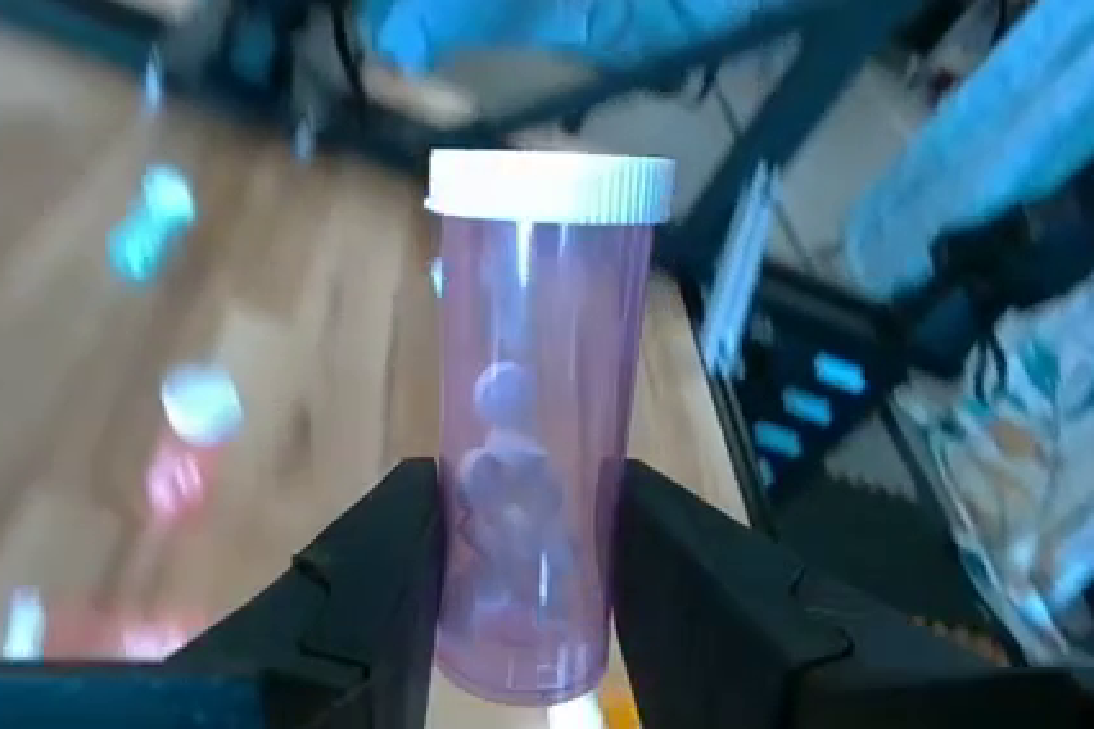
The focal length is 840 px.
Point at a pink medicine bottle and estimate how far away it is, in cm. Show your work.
Location: (532, 440)
Opposite edges: (525, 705), (552, 151)
Size in the image = √((552 - 525)² + (705 - 151)²) = 555 px
Real size ≈ 6.3 cm
Depth = focal length · real size / size in the image = 840 · 6.3 / 555 = 9.5 cm
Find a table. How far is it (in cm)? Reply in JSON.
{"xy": [288, 311], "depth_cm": 45.6}
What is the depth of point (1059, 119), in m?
2.43
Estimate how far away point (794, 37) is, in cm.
53.9
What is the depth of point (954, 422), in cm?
249.3
